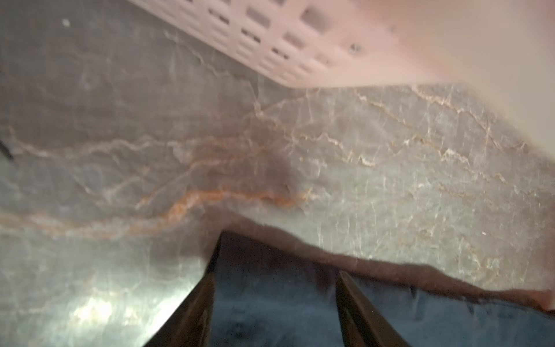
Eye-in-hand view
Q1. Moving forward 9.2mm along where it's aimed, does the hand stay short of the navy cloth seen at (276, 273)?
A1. Yes

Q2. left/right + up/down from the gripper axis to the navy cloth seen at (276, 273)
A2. Right by 2mm, then down by 21mm

